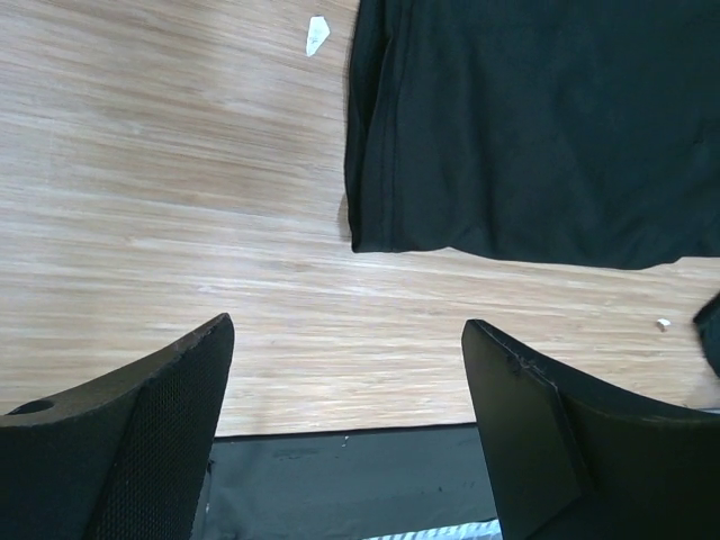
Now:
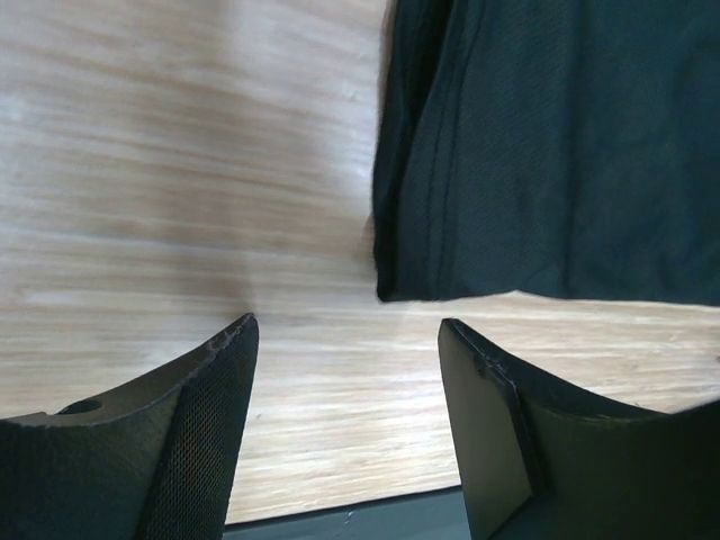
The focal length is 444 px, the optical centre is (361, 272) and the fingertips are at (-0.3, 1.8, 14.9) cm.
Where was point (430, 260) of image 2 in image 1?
[385, 224]
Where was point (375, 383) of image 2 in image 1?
[358, 321]
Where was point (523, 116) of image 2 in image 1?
[442, 124]
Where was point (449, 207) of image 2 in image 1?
[396, 185]
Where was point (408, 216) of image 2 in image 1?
[368, 192]
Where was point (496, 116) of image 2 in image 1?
[422, 125]
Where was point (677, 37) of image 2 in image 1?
[548, 72]
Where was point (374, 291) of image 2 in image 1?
[350, 248]
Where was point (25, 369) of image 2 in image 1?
[125, 291]
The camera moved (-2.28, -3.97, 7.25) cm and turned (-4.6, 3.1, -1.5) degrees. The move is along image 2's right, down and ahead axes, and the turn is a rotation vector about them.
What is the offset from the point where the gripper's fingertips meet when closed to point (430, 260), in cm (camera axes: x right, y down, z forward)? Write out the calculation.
Same point in image 1: (385, 224)
Lens distortion: small
Without the rotation = (385, 224) rotated by (4.6, -3.1, 1.5) degrees = (363, 188)
Shift in y = 188 − 260 = -72 px
Pixels from centre = 188 − 272 = -84 px
Depth = (focal length × move down − pixels from centre × move ahead) ÷ shift = (444 × (-3.97) − (-84) × 7.25) ÷ (-72) = (-1762.68 − (-609)) ÷ (-72) = -1153.68 ÷ (-72) = 16.0 cm
Right of the camera = (x − centre x) × depth ÷ focal length = (430 − 361) × 16.0 ÷ 444 = 2.5 cm
Down from the camera = (y − centre y) × depth ÷ focal length = (260 − 272) × 16.0 ÷ 444 = -0.4 cm
From the fingertips = (right, down, depth) − fingertips = (2.5, -0.4, 16.0) − (-0.3, 1.8, 14.9) = (2.8, -2.2, 1.1) cm
Would closing now pinch that exact spot? no
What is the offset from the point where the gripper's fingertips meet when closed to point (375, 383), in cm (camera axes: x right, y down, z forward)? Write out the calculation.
Same point in image 1: (358, 321)
Lens distortion: small
Without the rotation = (358, 321) rotated by (4.6, -3.1, 1.5) degrees = (333, 285)
Shift in y = 285 − 383 = -98 px
Pixels from centre = 285 − 272 = 13 px
Depth = (focal length × move down − pixels from centre × move ahead) ÷ shift = (444 × (-3.97) − 13 × 7.25) ÷ (-98) = (-1762.68 − 94.25) ÷ (-98) = -1856.93 ÷ (-98) = 18.9 cm
Right of the camera = (x − centre x) × depth ÷ focal length = (375 − 361) × 18.9 ÷ 444 = 0.6 cm
Down from the camera = (y − centre y) × depth ÷ focal length = (383 − 272) × 18.9 ÷ 444 = 4.7 cm
From the fingertips = (right, down, depth) − fingertips = (0.6, 4.7, 18.9) − (-0.3, 1.8, 14.9) = (0.9, 2.9, 4.0) cm
Would closing now pinch that exact spot? no
